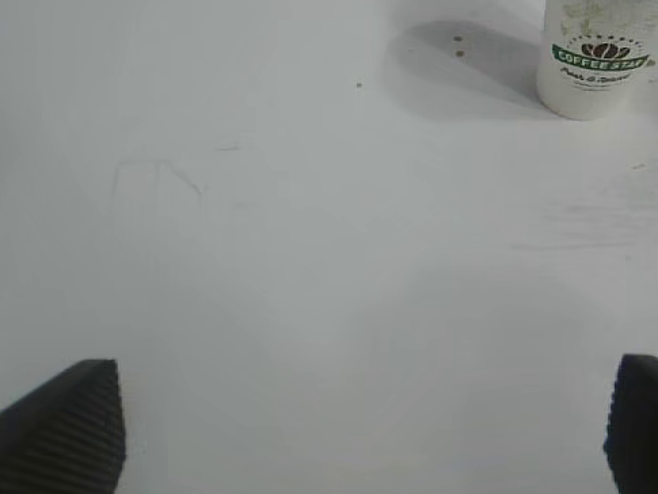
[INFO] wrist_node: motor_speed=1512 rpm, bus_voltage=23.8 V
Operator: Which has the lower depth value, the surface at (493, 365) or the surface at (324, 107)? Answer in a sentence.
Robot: Of the two, the surface at (493, 365) and the surface at (324, 107), the one nearest the camera is the surface at (493, 365).
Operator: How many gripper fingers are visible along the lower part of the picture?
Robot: Two gripper fingers
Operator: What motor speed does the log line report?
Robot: 1512 rpm
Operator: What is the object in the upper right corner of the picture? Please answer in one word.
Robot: Cup
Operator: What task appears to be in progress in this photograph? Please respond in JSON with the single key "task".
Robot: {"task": "unclear; the gripper is open above a white surface and is not holding anything"}
